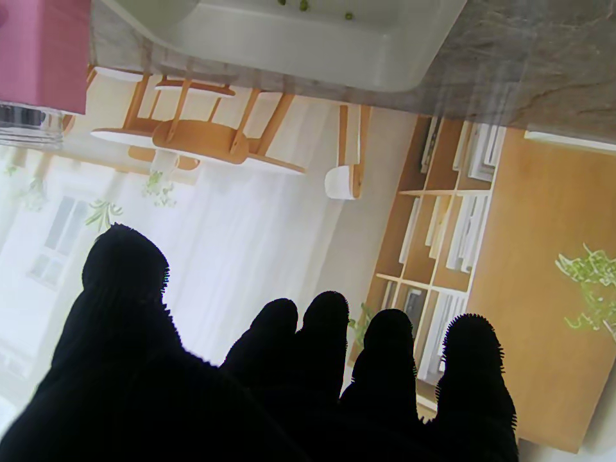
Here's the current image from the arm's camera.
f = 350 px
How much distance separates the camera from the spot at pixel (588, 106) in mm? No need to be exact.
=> That's 340 mm.
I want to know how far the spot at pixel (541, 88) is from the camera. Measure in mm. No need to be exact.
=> It's 326 mm away.
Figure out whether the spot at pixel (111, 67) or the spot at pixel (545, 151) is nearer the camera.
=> That would be the spot at pixel (545, 151).
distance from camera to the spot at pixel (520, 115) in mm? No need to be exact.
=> I'd estimate 406 mm.
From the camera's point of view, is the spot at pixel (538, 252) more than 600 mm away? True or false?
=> False
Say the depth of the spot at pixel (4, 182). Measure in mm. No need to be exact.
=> I'd say 638 mm.
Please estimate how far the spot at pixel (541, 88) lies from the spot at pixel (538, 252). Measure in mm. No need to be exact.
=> Straight line: 183 mm.
